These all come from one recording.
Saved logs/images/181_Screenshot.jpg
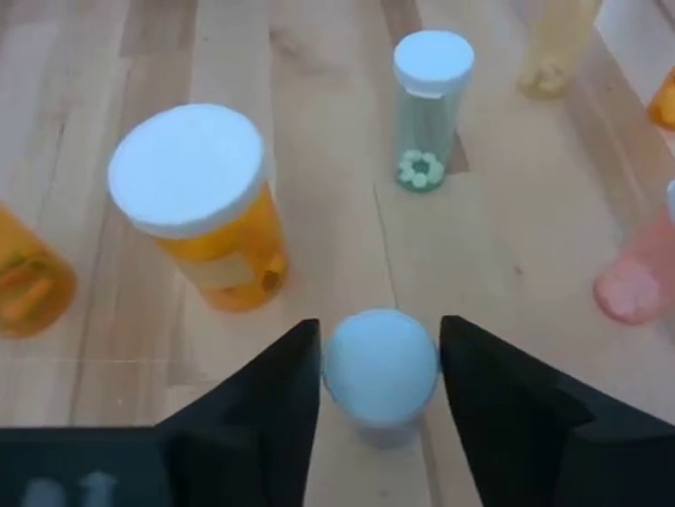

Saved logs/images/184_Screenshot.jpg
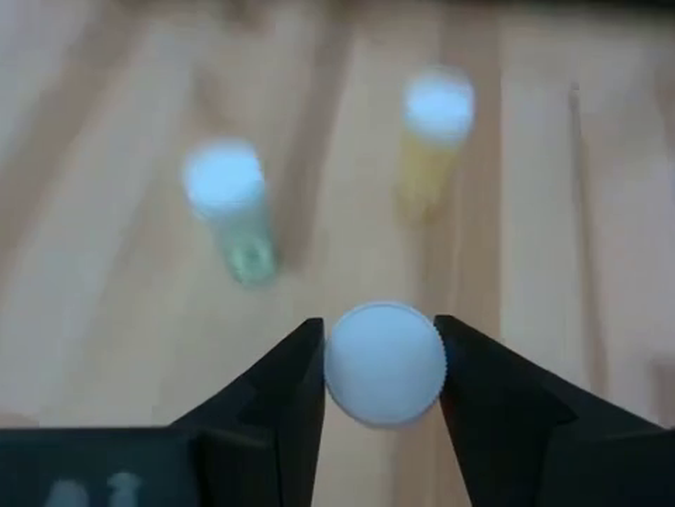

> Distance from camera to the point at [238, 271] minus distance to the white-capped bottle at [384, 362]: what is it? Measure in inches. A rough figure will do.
4 in.
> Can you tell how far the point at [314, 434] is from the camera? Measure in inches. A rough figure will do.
3 in.
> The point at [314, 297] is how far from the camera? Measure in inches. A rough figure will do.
8 in.
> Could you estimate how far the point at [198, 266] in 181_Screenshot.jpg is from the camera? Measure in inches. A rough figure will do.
6 in.
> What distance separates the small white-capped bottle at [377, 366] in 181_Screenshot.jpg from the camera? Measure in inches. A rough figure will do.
4 in.
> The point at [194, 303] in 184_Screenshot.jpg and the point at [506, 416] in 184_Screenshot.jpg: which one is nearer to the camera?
The point at [506, 416] in 184_Screenshot.jpg.
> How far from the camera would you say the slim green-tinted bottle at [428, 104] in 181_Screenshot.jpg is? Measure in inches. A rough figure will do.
6 in.
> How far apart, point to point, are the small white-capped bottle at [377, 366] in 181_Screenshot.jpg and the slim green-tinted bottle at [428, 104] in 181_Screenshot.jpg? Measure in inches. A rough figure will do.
4 in.
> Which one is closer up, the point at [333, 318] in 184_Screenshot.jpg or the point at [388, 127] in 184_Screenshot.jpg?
The point at [333, 318] in 184_Screenshot.jpg.
